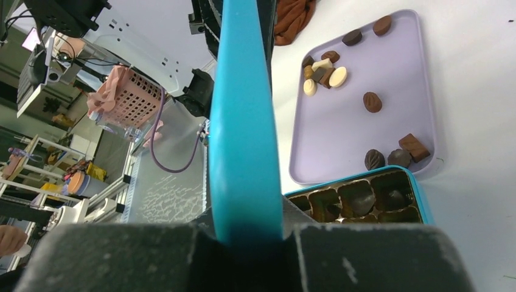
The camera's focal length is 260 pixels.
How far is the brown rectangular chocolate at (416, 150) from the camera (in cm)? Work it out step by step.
Real size: about 3.5 cm
Edge pixels: (404, 137), (424, 158)
Size in pixels = sqrt((424 - 404)^2 + (158 - 137)^2) = 29 px
Depth = focal length * real size / size in pixels = 260 * 3.5 / 29 = 31.4 cm
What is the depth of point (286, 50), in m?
0.640
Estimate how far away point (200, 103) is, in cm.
57.5
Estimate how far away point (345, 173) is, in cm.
39.8
